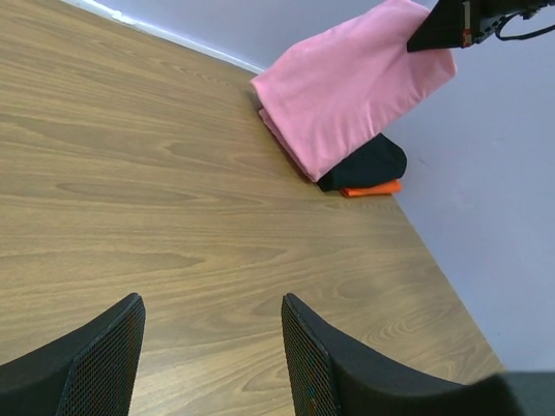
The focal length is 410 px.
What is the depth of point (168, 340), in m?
0.33
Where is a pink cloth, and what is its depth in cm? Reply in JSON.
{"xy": [345, 82], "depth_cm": 57.9}
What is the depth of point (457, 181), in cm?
78.2
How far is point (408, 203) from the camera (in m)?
0.84
